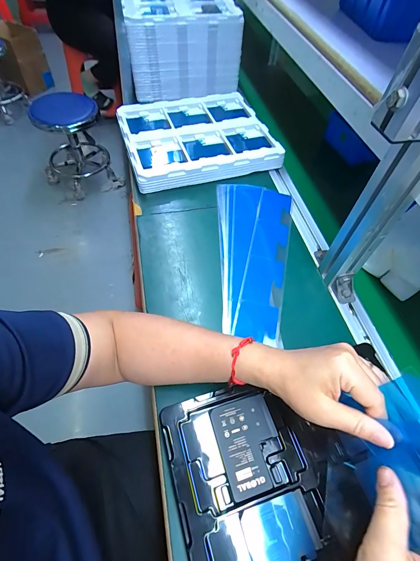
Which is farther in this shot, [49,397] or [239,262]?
[239,262]

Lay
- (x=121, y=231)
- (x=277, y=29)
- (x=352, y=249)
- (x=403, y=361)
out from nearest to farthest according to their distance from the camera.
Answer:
(x=352, y=249) < (x=403, y=361) < (x=277, y=29) < (x=121, y=231)

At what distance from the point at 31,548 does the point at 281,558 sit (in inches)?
8.40

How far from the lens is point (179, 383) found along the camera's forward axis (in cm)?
35.5

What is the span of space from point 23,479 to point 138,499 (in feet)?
0.893

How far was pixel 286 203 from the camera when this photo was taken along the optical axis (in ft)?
1.881

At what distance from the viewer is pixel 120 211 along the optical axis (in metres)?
1.507

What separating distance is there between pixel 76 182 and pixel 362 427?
170.2cm

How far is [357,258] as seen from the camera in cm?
42.1

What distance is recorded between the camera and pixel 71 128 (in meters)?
1.332

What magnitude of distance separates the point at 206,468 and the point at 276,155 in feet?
1.882

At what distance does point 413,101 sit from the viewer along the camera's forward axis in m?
0.239

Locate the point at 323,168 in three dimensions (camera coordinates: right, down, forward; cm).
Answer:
(28.0, -27.5, 71.2)

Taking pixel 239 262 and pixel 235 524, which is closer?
pixel 235 524

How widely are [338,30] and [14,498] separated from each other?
919 mm

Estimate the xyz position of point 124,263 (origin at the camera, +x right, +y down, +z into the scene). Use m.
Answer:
(-0.411, -0.083, 1.378)

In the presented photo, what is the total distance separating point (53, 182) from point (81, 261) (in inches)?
25.03

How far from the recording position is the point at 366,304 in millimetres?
501

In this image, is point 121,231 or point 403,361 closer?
point 403,361

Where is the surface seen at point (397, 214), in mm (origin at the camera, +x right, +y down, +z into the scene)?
(228, -81, 352)

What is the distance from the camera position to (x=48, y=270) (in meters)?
1.391

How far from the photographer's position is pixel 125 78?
84.2 cm

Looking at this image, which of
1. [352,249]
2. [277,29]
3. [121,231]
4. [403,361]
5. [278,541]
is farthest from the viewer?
[121,231]
